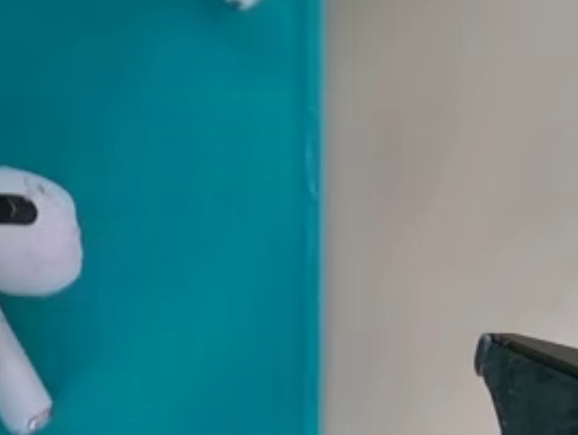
Taking depth into account, the spot at pixel (468, 178) and the spot at pixel (94, 394) are 3 inches apart.
From the lens, the spot at pixel (150, 1) is about 5 inches away.
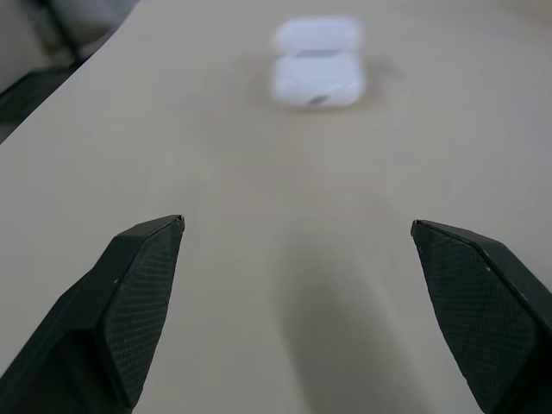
Taking depth into account, the spot at pixel (521, 401) and the spot at pixel (125, 236) are 3 inches apart.
From the lens, the spot at pixel (125, 236) is about 3 inches away.
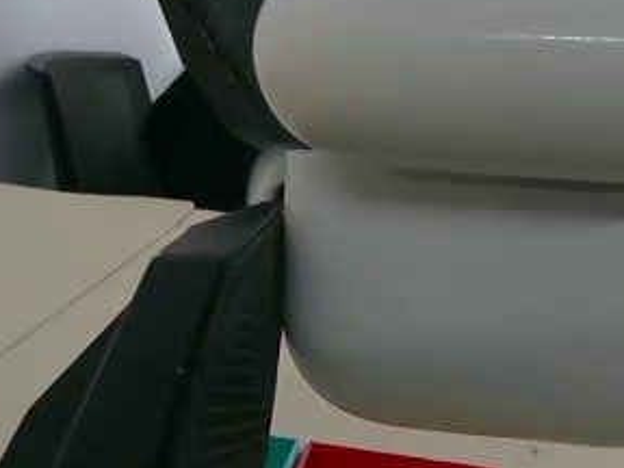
Taking depth into account, the spot at pixel (373, 367) and the spot at pixel (482, 128) are 1 inch apart.
From the lens, the spot at pixel (137, 365) is about 3 inches away.
